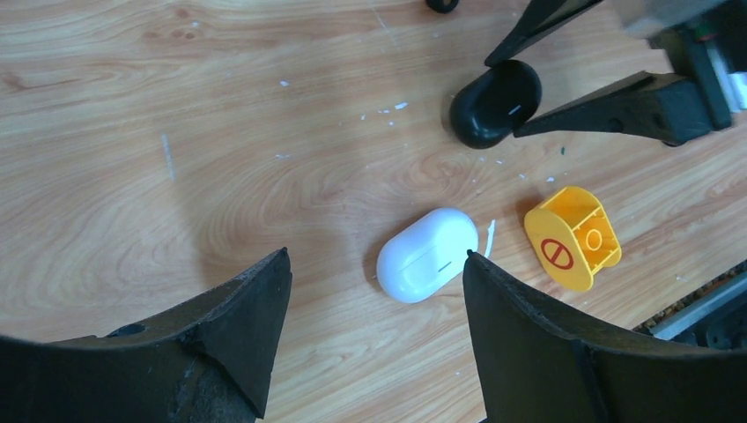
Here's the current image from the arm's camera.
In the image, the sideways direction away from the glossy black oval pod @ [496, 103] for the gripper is left.
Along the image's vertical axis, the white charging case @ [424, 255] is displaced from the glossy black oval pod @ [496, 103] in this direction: down.
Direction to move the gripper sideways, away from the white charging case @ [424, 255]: left.
